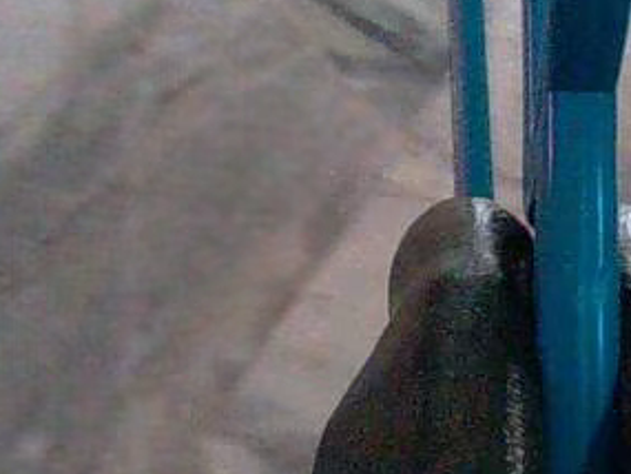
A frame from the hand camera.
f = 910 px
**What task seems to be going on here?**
It isn't clear, but the gripper may be holding or handling something blue.

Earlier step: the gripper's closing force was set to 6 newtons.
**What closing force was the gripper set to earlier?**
The gripper's closing force was set to 6 newtons.

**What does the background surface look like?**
Greyish-brown, creased like cloth

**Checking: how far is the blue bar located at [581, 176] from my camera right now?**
6.9 cm.

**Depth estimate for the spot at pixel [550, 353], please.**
6.6 cm.

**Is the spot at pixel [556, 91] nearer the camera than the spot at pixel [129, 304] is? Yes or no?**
Yes.

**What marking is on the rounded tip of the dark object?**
A pale, shiny streak

